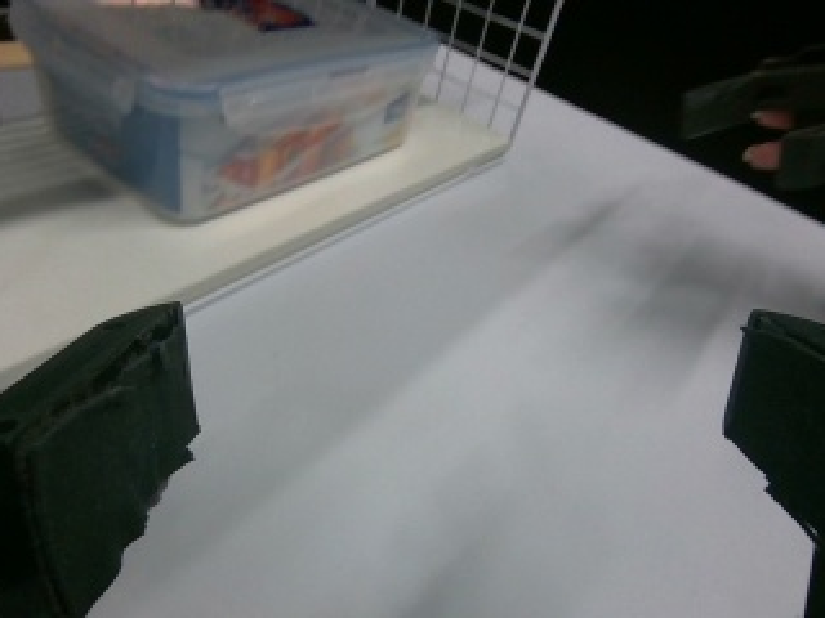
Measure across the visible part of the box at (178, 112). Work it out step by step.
Real span ≈ 19.2 cm
Endpoints: (52, 112), (411, 112)
Span in pixels = 411 − 52 = 359 px
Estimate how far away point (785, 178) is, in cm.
23.5
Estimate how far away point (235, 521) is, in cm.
17.6
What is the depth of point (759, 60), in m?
0.491
